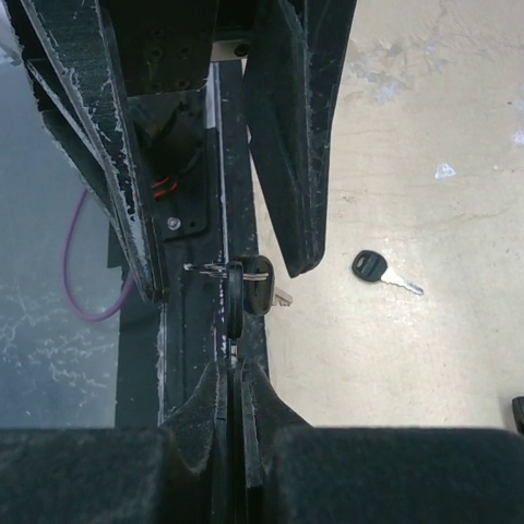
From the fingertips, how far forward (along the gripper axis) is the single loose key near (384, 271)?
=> 7.7 inches
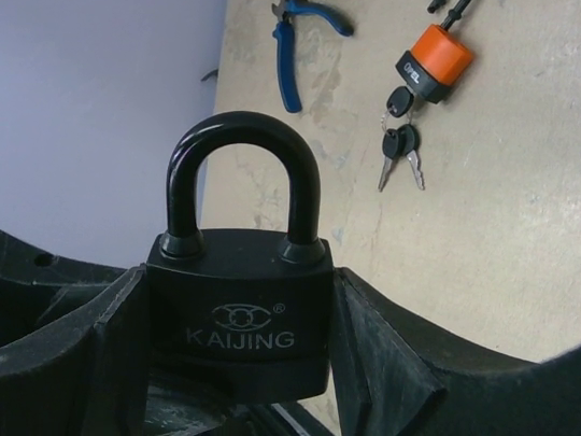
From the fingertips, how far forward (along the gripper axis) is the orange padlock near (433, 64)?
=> 8.2 inches
